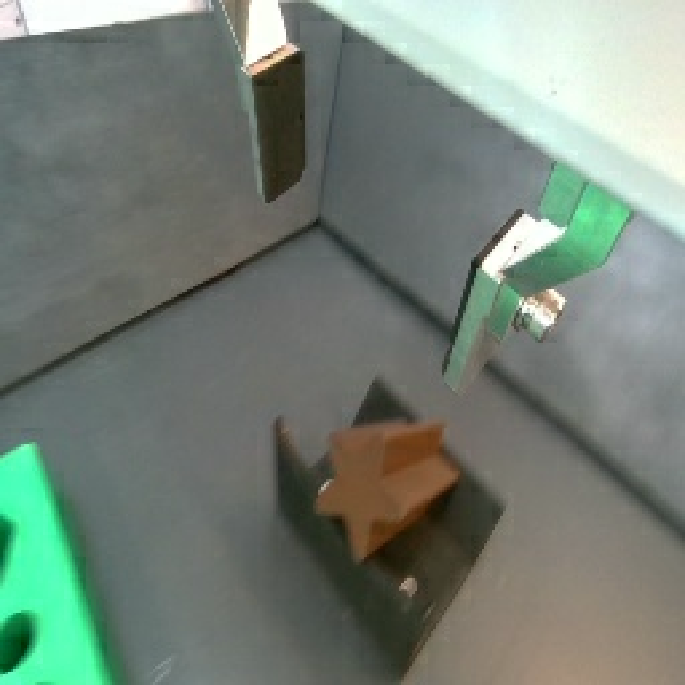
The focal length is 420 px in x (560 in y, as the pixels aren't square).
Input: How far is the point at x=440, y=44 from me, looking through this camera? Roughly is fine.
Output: 3 inches
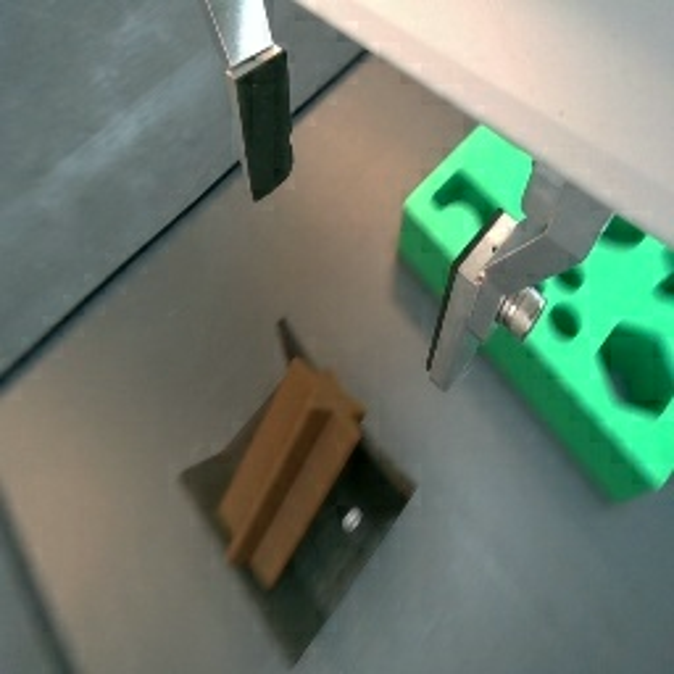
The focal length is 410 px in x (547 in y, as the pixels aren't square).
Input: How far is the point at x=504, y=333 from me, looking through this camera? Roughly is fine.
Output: 12 inches
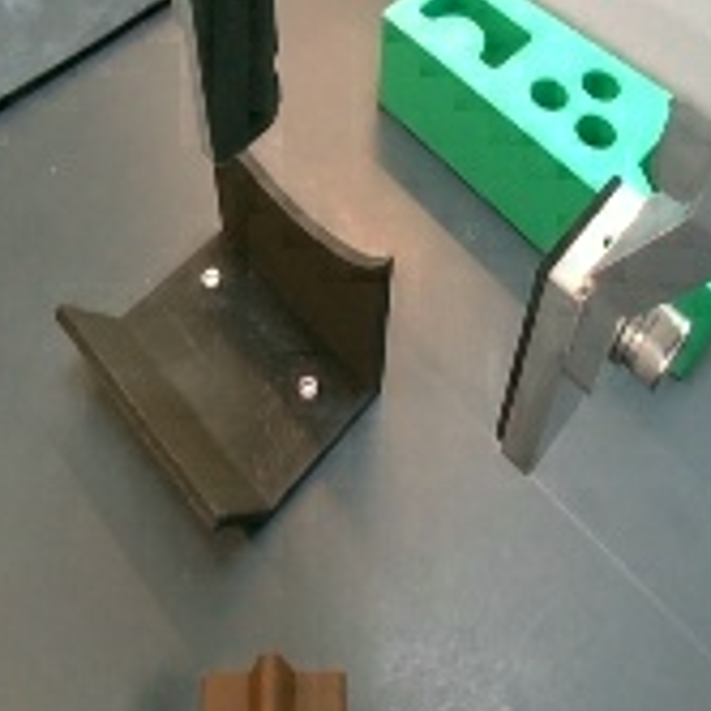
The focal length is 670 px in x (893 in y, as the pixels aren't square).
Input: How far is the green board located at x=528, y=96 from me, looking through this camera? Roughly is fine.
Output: 15 inches
